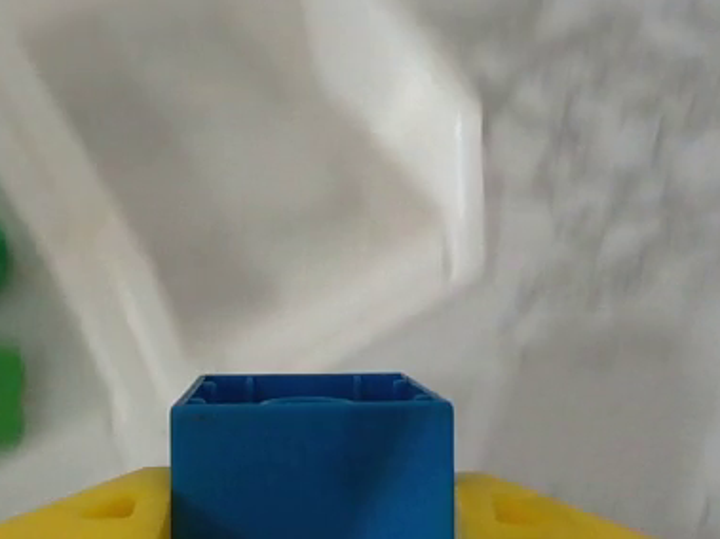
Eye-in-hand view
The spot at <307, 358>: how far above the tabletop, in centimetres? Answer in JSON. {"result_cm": 3.3}
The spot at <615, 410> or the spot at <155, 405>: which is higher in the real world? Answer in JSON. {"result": "spot at <155, 405>"}
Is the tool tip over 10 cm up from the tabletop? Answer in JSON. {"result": true}
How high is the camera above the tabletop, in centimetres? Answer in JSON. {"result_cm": 25.6}
